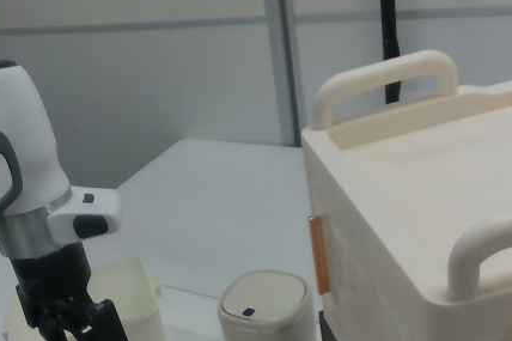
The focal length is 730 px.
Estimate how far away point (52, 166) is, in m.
0.69
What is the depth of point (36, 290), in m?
0.73
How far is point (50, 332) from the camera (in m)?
0.83
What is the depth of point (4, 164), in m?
0.63
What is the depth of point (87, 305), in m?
0.74
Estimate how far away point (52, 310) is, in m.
0.78
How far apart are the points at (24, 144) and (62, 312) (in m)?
0.19
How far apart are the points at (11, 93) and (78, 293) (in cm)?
21.0
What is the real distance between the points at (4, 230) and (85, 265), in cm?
9.5
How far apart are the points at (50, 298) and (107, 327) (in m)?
0.06
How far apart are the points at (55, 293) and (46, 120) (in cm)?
17.1
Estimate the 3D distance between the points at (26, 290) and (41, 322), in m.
0.08
